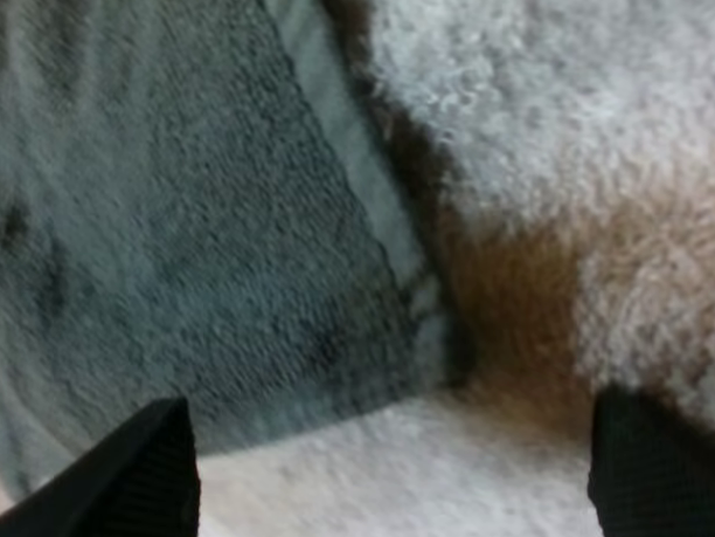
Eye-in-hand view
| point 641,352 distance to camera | 113mm. |
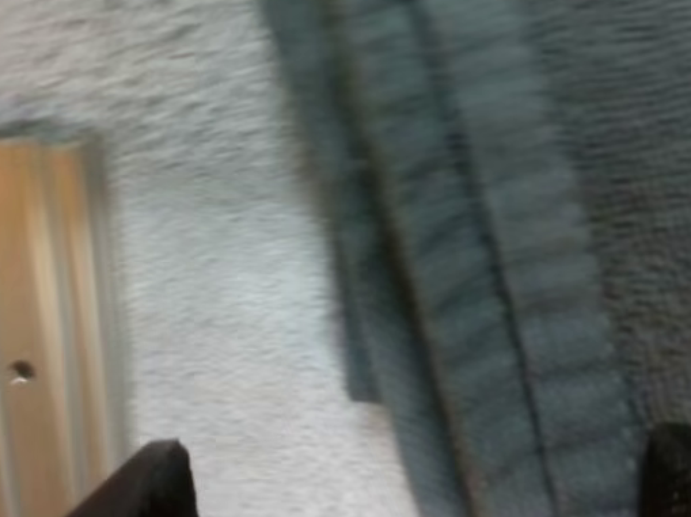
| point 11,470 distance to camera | 238mm. |
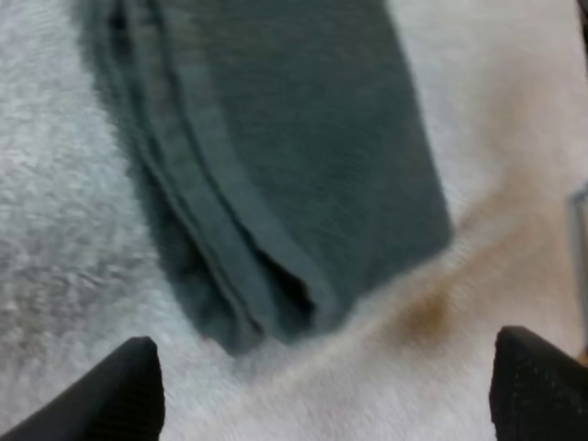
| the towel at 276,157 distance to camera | 226mm. |
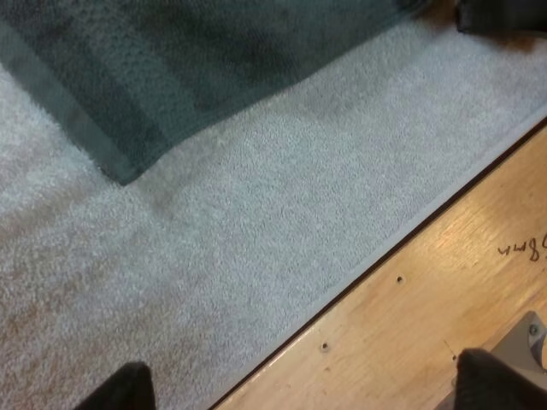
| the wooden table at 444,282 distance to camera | 357mm. |
